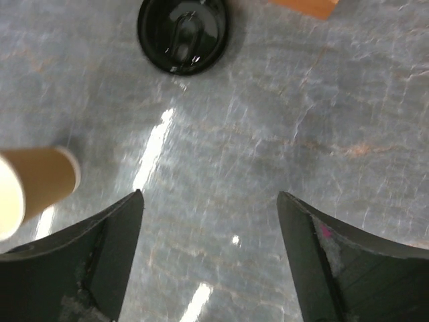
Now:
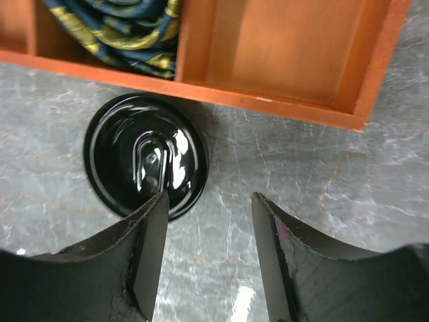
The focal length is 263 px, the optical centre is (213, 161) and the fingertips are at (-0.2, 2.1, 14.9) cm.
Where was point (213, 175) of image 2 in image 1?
[229, 55]
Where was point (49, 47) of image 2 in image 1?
out of view
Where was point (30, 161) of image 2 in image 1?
[84, 27]
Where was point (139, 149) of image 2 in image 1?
[179, 23]
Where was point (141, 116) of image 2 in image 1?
out of view
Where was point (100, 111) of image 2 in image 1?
out of view
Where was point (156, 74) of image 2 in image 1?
out of view
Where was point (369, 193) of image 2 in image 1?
[335, 81]
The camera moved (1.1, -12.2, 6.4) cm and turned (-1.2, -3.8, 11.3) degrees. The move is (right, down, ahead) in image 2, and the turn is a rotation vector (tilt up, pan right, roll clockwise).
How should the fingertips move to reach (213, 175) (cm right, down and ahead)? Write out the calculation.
In image 1: (229, 55)
Lens distortion: small
Corrected for the turn = (229, 55) rotated by (1.2, 3.8, -11.3) degrees = (225, 45)
Disparity in y = 45 - 175 = -130 px
Pixels from centre = 45 - 161 = -116 px
Depth = (focal length * move down - pixels from centre * move ahead) / disparity = (263 * (-12.2) - (-116) * 6.4) / (-130) = (-3208.6 - (-742.4)) / (-130) = -2466.2 / (-130) = 19.0 cm
Right of the camera = (x - centre x) * depth / focal length = (213 - 213) * 19.0 / 263 = 0.0 cm
Down from the camera = (y - centre y) * depth / focal length = (175 - 161) * 19.0 / 263 = 1.0 cm
Offset = (right, down, depth) - fingertips = (0.0, 1.0, 19.0) - (-0.2, 2.1, 14.9) = (0.2, -1.1, 4.1) cm
Between the fingers? no
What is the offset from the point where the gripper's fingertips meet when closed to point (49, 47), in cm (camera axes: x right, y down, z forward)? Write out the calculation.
In image 1: out of view, so can't triangulate
Depth: about 14.7 cm
Right of the camera: about -9.3 cm
Down from the camera: about -6.5 cm
Offset = (right, down, depth) - fingertips = (-9.3, -6.5, 14.7) - (-0.2, 2.1, 14.9) = (-9.1, -8.6, -0.2) cm
Between the fingers? no
